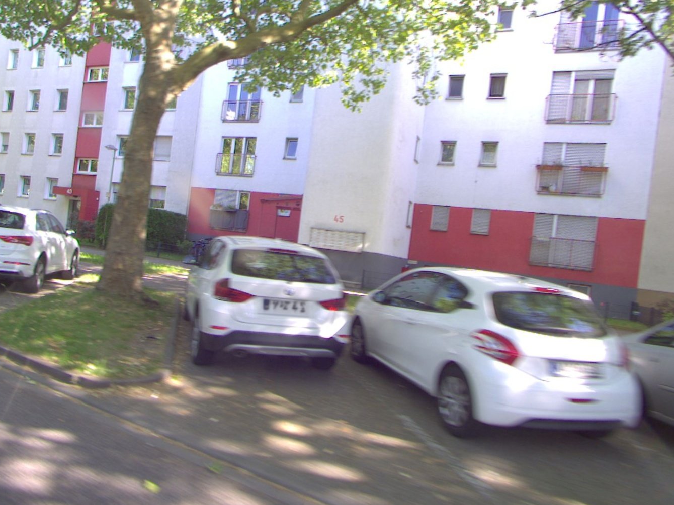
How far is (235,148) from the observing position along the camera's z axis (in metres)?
29.9

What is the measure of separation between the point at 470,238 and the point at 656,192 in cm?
674

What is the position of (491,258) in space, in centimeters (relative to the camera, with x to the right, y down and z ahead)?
(638, 23, 2100)

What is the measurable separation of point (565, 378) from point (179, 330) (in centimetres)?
539

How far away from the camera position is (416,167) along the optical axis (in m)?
21.9

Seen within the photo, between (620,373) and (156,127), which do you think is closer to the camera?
(620,373)

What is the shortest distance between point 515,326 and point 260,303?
254cm

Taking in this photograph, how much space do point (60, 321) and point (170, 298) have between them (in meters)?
3.55

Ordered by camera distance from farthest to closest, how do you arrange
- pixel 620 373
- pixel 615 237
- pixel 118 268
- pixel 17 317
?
1. pixel 615 237
2. pixel 118 268
3. pixel 17 317
4. pixel 620 373

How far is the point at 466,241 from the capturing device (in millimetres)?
21430

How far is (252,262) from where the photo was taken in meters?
5.57

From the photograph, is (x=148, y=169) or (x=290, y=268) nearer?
(x=290, y=268)

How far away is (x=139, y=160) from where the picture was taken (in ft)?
25.4

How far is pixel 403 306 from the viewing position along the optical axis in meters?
6.19

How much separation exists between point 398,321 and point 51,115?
3282cm

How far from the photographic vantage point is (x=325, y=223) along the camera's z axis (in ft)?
62.8

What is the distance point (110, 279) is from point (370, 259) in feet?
38.4

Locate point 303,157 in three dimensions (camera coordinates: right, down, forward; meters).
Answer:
(-1.70, -4.48, 24.39)

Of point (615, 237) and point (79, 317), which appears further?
point (615, 237)

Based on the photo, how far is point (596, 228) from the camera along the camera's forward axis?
19732 mm

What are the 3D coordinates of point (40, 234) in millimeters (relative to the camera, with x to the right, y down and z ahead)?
(-5804, -330, 9425)

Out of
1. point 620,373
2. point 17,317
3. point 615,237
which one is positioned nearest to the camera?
point 620,373

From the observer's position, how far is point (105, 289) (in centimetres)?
774
